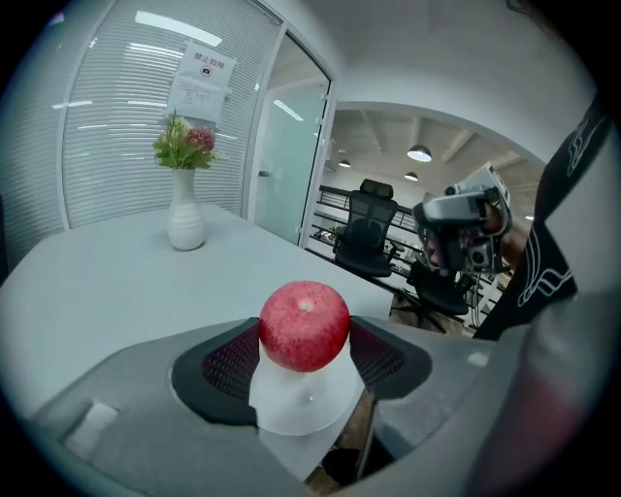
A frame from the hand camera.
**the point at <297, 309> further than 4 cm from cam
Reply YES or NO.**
YES

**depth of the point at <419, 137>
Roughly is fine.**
252 cm

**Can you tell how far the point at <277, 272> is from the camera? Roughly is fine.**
33 cm

